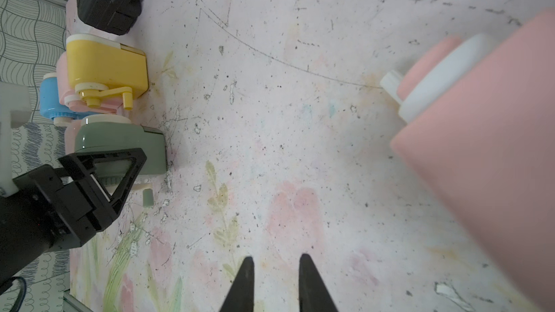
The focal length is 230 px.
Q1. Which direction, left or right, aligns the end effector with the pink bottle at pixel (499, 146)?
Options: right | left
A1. right

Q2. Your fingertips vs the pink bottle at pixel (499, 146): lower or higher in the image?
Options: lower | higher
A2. lower

